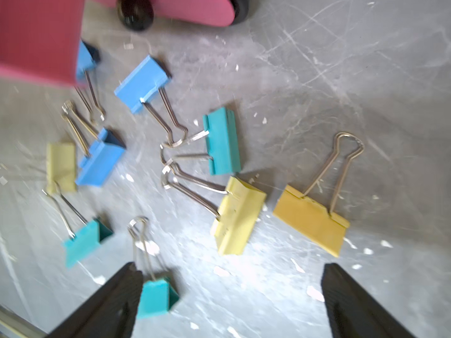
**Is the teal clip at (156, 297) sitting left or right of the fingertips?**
left

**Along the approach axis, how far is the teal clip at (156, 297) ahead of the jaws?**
about 2.1 in

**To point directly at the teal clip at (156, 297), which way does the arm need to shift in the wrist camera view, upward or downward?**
down

